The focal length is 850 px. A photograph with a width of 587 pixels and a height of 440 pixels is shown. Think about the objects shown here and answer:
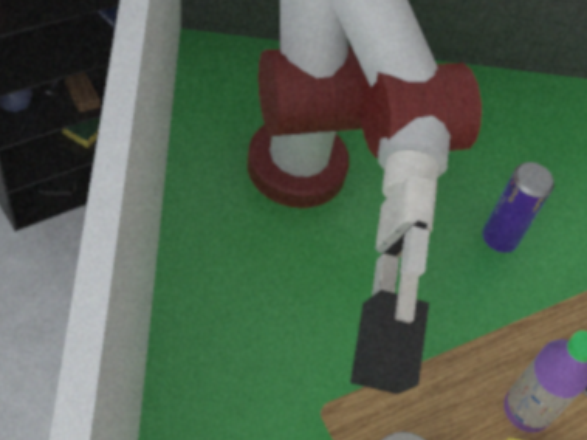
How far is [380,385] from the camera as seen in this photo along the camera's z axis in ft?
2.693

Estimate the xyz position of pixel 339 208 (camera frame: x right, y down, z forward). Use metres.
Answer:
(0.062, -0.015, 1.113)

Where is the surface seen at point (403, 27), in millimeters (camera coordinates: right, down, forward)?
(118, -206, 908)

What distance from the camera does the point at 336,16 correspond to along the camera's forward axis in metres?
0.944

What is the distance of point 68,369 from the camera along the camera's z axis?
1.605 ft

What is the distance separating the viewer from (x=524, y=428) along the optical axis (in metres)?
0.953

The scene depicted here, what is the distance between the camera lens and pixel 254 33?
4.150 ft

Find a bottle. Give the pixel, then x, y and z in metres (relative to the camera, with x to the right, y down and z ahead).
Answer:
(552,381), at (0.272, 0.171, 0.865)

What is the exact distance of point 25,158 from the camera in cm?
187.1

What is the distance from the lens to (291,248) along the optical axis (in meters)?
1.067

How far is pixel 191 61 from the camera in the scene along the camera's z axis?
1.227 meters
